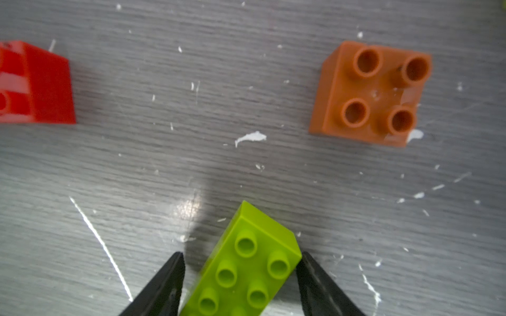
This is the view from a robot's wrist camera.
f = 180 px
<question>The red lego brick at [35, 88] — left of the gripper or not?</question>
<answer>yes</answer>
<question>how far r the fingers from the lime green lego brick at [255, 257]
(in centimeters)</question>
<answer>2.1 centimeters.</answer>
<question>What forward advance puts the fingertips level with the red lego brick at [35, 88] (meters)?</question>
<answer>Roughly 0.019 meters ahead of the tips.</answer>
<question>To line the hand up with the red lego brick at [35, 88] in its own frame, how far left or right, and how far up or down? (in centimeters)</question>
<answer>The gripper should go 9.2 centimeters to the left and 7.9 centimeters up.</answer>
